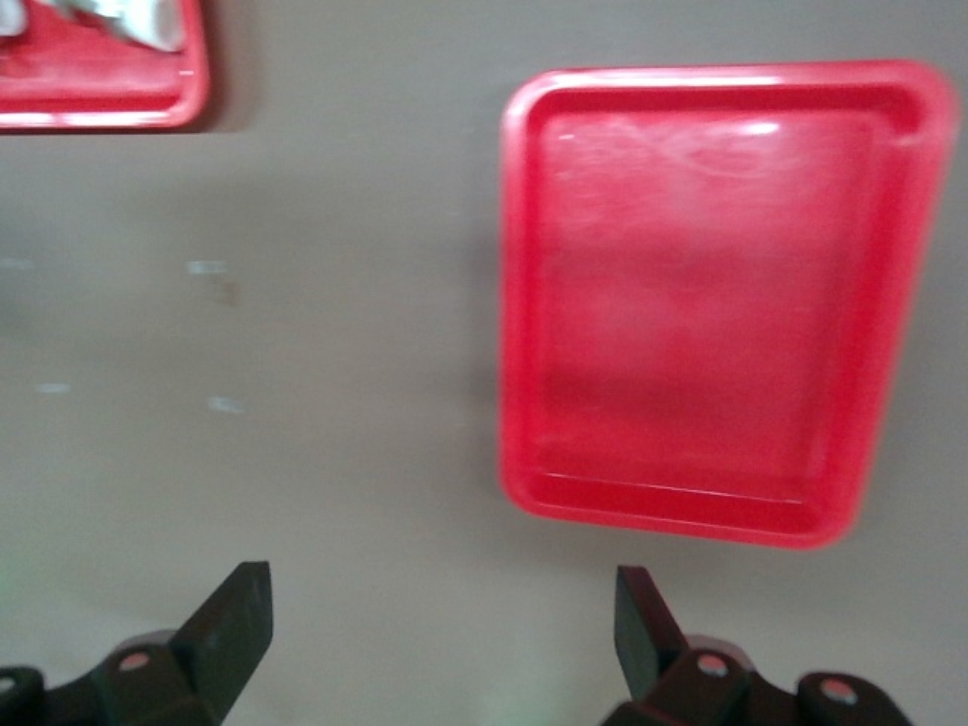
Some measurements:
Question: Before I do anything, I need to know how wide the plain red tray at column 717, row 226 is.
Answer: 10.4 inches

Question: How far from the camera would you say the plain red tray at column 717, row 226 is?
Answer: 15.9 inches

